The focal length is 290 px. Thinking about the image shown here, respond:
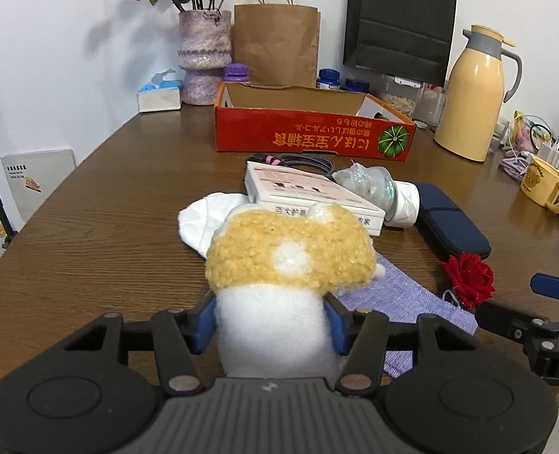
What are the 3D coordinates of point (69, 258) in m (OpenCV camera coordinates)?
(-0.206, 0.032, 0.235)

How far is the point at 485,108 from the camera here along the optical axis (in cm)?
49.2

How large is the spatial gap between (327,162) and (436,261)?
0.212 meters

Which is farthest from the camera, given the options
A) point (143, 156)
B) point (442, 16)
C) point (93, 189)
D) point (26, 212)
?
point (26, 212)

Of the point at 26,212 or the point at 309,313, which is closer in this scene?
the point at 309,313

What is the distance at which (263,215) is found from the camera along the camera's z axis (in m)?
0.146

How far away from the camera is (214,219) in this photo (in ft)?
0.913

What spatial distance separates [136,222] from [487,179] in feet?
2.038

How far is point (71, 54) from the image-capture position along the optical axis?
61.3cm

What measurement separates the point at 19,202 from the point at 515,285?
155.6 cm

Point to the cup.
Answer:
(541, 184)

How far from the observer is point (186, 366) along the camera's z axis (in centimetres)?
6.5

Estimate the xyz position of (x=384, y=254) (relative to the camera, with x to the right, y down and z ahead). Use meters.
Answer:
(0.105, 0.028, 0.281)

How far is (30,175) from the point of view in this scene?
83.4 centimetres

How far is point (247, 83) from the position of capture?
64.2cm

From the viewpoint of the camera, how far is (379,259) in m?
0.269

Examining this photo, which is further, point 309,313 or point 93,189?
point 93,189

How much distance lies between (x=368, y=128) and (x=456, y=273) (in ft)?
0.946
